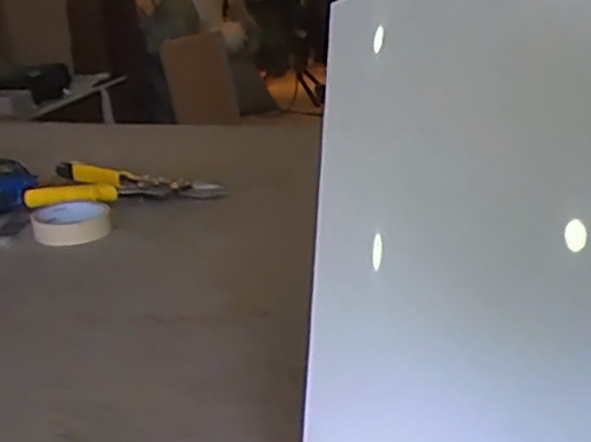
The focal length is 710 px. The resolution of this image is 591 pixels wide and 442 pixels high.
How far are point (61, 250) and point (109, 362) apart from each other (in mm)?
277

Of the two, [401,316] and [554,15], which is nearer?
[401,316]

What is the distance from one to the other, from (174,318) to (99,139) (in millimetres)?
648

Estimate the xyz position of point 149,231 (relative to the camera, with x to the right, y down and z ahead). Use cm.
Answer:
(-17.7, 1.4, 88.9)

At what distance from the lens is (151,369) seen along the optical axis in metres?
0.576

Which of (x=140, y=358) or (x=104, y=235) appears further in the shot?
(x=104, y=235)

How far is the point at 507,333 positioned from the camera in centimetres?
51.5

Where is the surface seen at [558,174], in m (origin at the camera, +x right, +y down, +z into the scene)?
(0.214, -0.038, 0.567)

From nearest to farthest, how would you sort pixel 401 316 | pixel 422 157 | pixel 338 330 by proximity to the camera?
pixel 338 330 < pixel 401 316 < pixel 422 157

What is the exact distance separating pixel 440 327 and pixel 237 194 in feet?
1.739

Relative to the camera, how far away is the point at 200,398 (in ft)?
1.769

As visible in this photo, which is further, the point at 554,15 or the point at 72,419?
the point at 554,15

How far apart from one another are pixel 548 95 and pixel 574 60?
0.112 feet

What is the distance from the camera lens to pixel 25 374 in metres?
0.572

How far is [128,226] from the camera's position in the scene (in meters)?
0.886

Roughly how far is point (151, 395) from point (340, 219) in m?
0.200

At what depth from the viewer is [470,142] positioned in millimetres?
560

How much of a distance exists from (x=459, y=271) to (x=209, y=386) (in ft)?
0.702

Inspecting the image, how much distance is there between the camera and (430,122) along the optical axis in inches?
22.04

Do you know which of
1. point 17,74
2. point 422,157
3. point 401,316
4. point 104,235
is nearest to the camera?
point 401,316

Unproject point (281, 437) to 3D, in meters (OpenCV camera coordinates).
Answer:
(-0.009, 0.146, 0.472)

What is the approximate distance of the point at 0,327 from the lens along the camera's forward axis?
66.0 centimetres

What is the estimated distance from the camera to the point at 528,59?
0.565 metres
